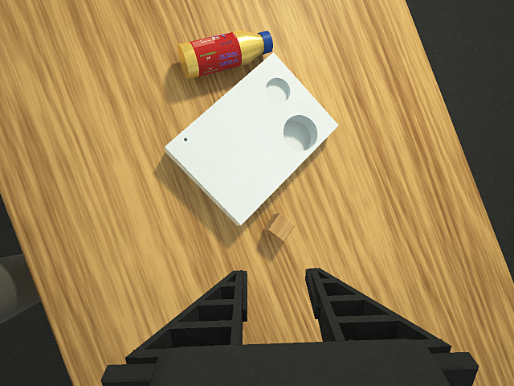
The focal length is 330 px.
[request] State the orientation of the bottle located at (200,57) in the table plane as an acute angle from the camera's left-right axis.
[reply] 21 deg.
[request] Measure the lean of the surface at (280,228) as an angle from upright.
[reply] 90 deg.
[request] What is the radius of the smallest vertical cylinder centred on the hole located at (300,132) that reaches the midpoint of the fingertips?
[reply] 8 in.
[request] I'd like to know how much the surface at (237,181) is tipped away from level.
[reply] 0 deg.
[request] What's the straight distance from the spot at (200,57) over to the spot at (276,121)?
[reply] 5 in.
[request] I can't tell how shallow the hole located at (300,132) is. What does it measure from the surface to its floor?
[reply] 1 in.
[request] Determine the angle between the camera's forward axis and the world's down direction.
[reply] 15 deg.
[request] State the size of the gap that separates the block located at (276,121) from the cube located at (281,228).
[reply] 1 in.
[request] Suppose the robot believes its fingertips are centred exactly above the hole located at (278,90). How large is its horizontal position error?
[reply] 9 in.
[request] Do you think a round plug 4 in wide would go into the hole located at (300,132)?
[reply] No.
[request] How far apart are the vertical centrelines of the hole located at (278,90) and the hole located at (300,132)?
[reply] 3 in.
